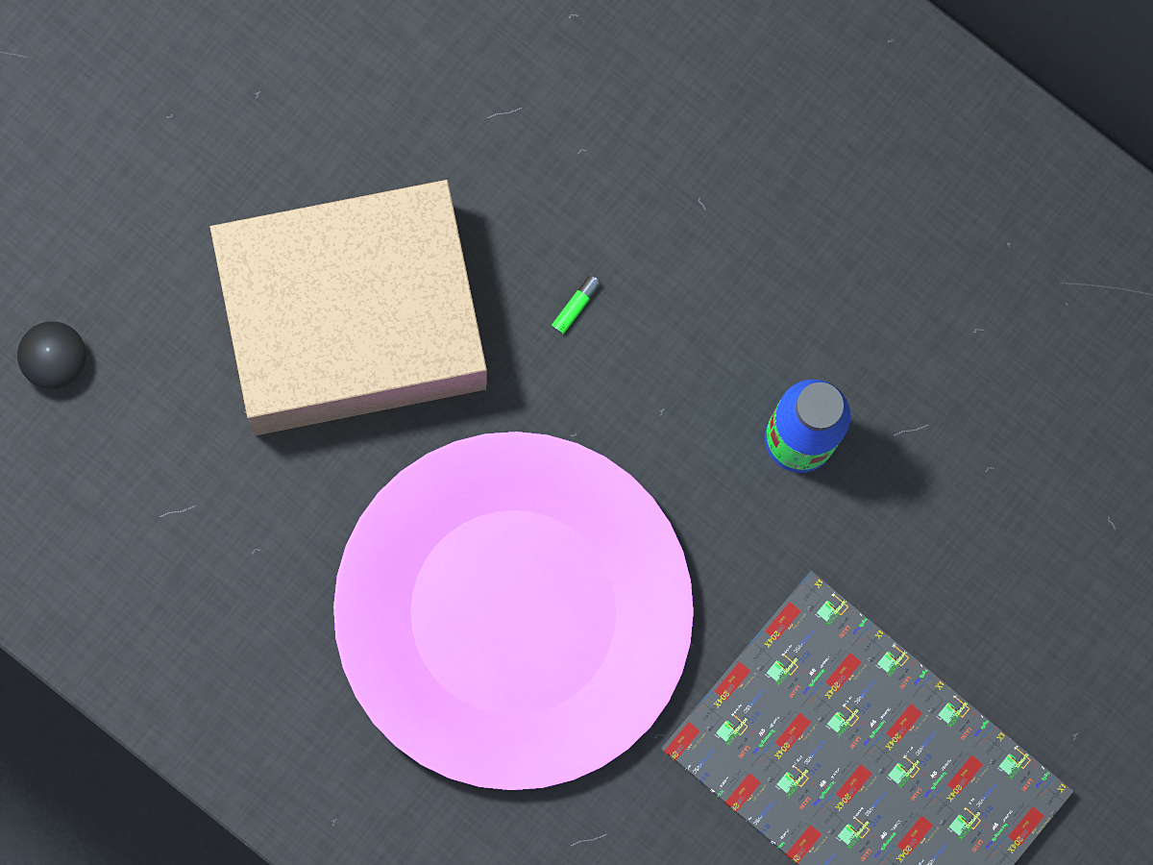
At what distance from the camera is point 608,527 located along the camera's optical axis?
2.35 meters

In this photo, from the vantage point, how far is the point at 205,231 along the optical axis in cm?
237.8

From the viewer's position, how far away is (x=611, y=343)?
2.38m

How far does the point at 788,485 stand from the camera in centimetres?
236.4

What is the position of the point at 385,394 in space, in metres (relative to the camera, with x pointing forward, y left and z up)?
(2.302, 0.127, 0.025)

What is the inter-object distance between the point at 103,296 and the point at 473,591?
1.069ft

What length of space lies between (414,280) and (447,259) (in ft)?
0.09

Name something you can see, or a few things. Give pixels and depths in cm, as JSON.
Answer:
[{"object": "book", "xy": [860, 749], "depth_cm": 232.5}, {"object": "plate", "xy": [513, 610], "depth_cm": 234.0}]

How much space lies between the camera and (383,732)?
2.31 m

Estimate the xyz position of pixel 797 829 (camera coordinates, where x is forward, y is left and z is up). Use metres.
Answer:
(2.315, -0.149, -0.267)

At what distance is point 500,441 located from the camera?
2.34m

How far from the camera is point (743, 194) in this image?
7.854 feet

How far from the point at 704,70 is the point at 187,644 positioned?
53.5 cm

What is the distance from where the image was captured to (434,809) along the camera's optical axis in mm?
2322

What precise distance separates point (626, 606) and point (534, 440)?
0.423 feet
